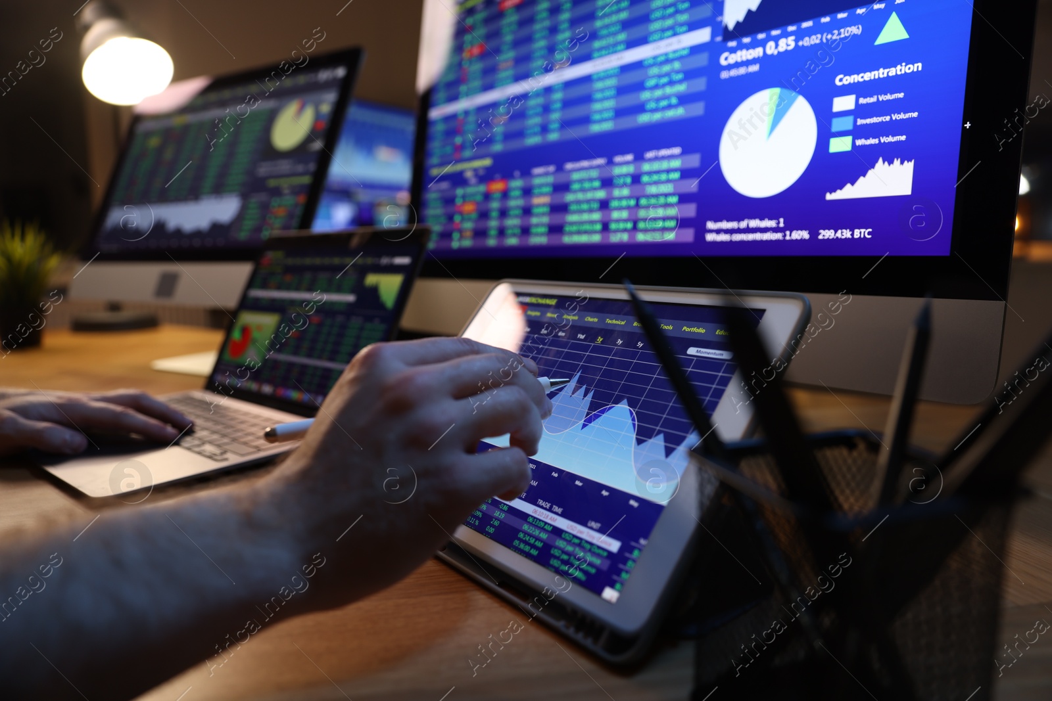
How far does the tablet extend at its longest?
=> 20.6 cm
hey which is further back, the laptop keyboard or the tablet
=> the laptop keyboard
